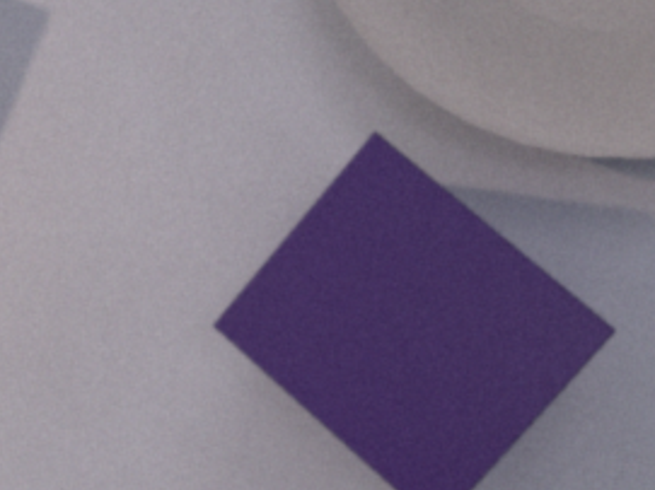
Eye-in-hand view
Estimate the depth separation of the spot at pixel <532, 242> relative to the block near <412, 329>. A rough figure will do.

5 centimetres

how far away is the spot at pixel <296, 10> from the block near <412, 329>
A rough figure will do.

12 centimetres

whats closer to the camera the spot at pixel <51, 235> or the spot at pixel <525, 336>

the spot at pixel <525, 336>

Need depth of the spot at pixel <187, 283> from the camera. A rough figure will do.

27 centimetres

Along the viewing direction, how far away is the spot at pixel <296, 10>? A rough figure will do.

27 centimetres

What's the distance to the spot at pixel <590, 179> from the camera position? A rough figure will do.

25 centimetres

